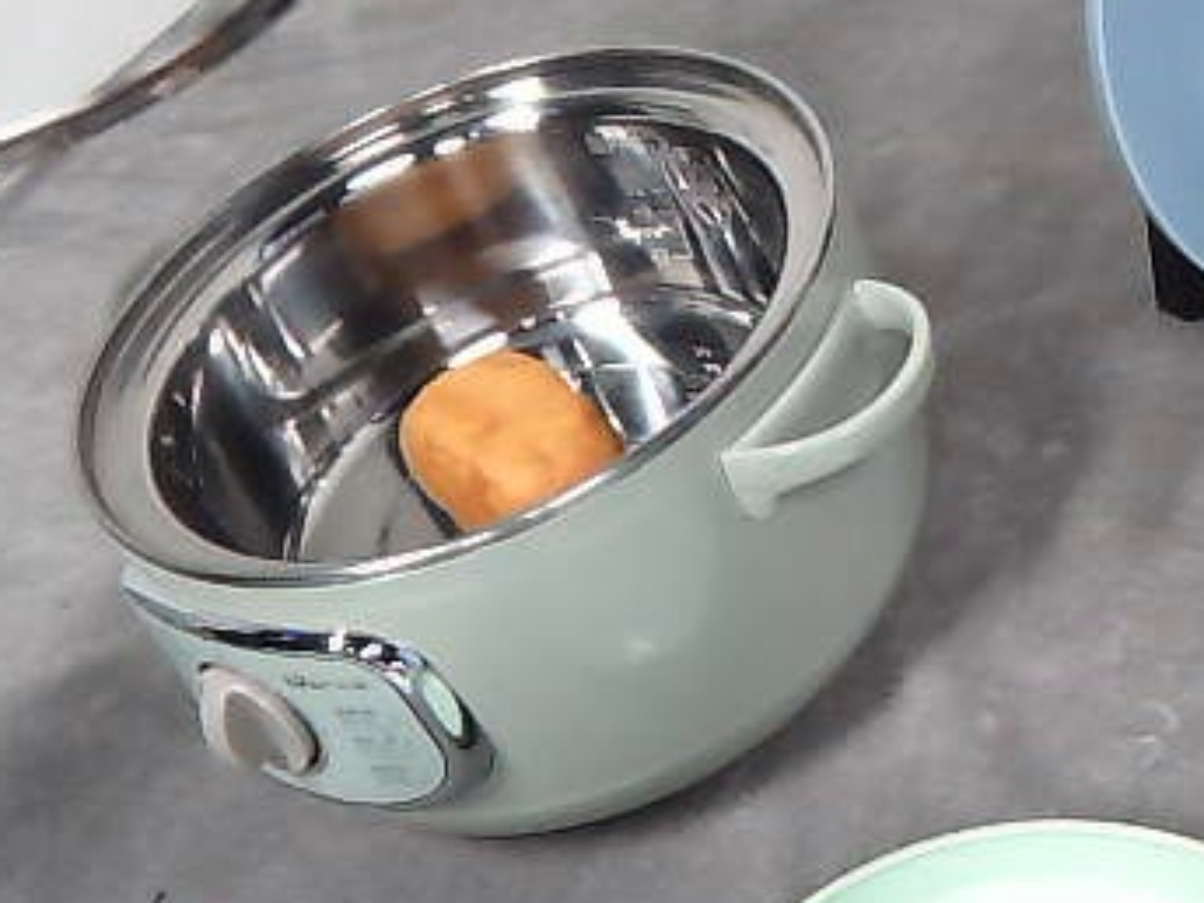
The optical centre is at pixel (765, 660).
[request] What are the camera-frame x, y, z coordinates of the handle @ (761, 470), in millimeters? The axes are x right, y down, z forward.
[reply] (-1, -49, 403)
